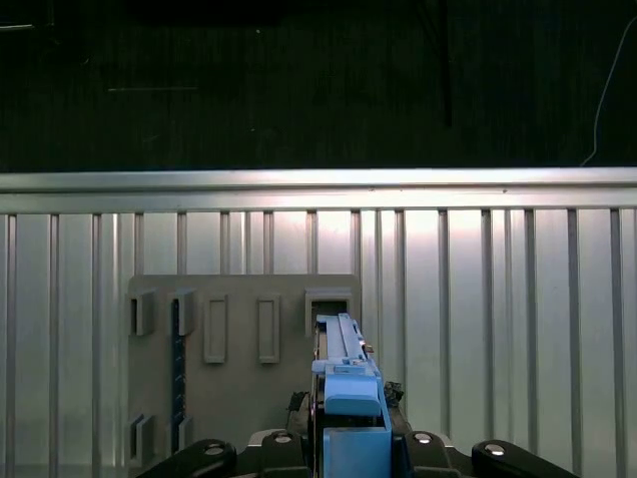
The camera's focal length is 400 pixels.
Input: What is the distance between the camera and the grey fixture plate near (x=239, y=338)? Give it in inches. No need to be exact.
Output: ~14 in.
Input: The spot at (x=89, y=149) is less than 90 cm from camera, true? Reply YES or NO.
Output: NO.
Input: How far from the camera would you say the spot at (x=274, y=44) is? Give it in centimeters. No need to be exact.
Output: ~119 cm.
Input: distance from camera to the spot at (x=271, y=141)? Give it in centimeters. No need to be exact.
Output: ~118 cm.
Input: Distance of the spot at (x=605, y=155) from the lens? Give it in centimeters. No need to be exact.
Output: ~120 cm.
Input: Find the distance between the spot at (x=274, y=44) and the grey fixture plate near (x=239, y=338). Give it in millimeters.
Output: ~1080 mm.
